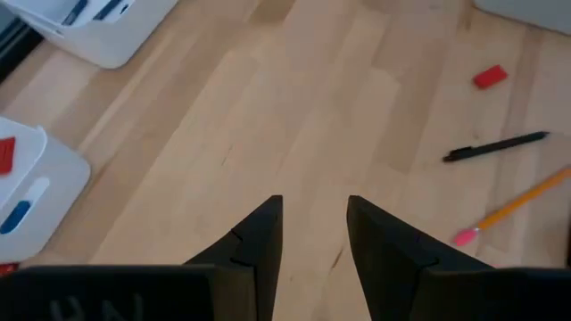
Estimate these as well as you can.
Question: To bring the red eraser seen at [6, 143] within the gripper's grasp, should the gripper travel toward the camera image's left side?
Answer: yes

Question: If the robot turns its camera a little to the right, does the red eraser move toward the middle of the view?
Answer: no

